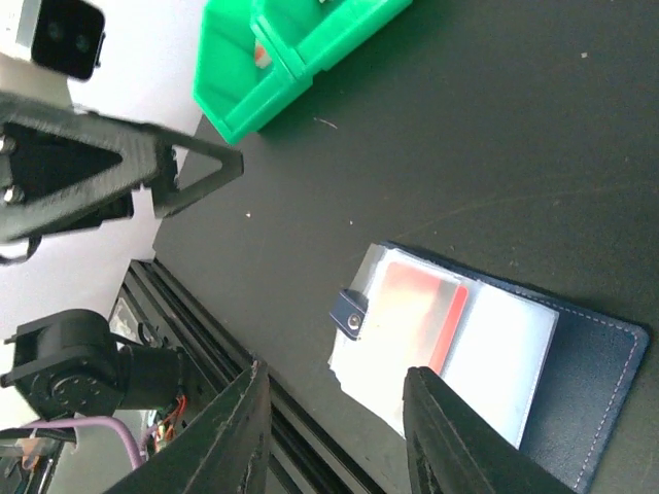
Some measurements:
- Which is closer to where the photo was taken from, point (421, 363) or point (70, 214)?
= point (70, 214)
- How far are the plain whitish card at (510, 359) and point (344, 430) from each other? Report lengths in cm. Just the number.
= 12.8
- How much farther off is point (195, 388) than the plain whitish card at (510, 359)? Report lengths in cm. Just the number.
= 20.6
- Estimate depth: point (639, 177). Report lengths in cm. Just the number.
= 18.4
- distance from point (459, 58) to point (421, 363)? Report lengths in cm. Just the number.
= 20.8
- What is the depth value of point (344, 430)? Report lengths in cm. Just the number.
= 26.9
